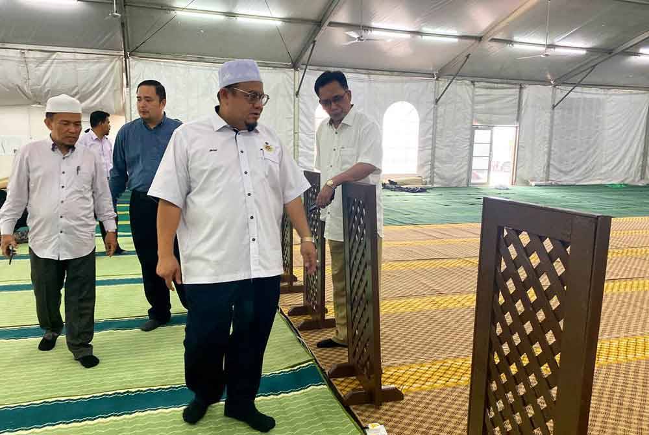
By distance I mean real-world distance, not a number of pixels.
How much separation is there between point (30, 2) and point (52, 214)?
805cm

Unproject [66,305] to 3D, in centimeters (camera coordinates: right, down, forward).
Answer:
(-134, 46, 248)

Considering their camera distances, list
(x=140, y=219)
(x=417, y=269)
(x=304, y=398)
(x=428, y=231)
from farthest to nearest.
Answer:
1. (x=428, y=231)
2. (x=417, y=269)
3. (x=140, y=219)
4. (x=304, y=398)

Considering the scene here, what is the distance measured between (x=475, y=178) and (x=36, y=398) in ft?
46.3

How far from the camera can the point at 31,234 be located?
245 cm

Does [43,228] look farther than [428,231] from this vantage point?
No

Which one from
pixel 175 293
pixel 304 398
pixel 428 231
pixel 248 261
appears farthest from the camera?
pixel 428 231

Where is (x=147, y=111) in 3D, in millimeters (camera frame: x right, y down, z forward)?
(-1040, -624, 2803)

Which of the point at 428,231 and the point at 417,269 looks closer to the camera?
the point at 417,269

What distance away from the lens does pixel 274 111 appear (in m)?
11.8

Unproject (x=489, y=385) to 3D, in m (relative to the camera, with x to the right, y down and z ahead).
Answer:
(0.54, 0.55, 1.56)

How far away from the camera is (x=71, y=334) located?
8.25ft

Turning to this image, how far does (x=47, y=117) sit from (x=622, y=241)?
20.5ft

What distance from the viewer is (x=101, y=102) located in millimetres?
10453

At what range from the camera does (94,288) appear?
252 cm

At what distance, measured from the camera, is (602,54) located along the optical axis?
492 inches

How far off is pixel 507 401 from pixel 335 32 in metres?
9.90

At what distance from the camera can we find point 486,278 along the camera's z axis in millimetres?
1524

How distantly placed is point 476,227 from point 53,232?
5.97 m

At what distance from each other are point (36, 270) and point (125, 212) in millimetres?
5852

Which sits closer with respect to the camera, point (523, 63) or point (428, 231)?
point (428, 231)

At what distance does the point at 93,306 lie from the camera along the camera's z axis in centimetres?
252

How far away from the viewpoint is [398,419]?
205cm
